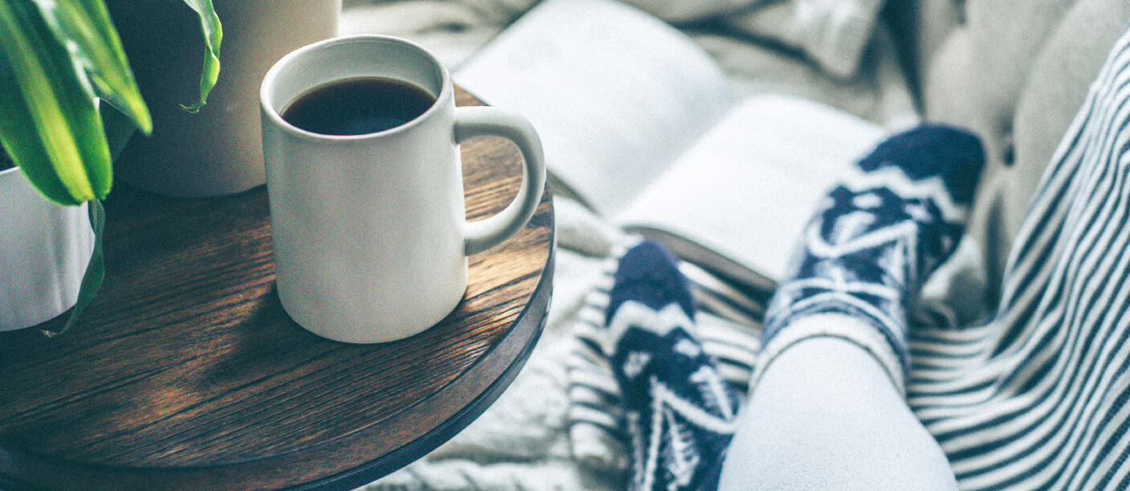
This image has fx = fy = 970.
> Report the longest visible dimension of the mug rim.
3.0 inches.
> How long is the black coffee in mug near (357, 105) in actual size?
2.6 inches.
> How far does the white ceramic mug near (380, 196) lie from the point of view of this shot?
15.1 inches.
